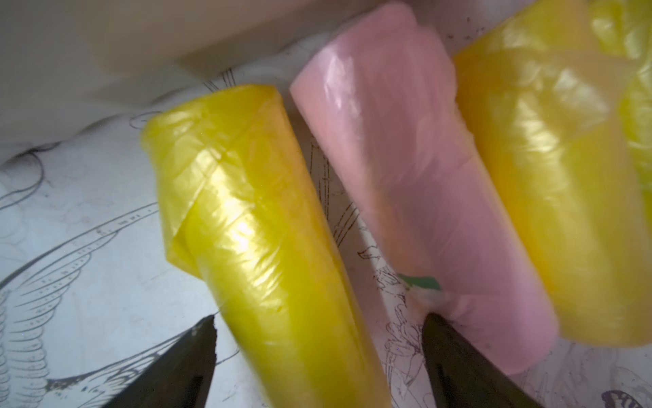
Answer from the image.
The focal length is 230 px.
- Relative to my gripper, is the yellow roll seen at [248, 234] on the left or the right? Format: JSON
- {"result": "left"}
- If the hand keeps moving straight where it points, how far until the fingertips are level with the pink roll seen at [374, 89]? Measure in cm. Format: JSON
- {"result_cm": 1.4}
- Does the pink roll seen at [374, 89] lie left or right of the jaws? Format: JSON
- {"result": "right"}
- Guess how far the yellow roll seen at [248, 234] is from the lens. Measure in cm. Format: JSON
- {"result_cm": 6.9}
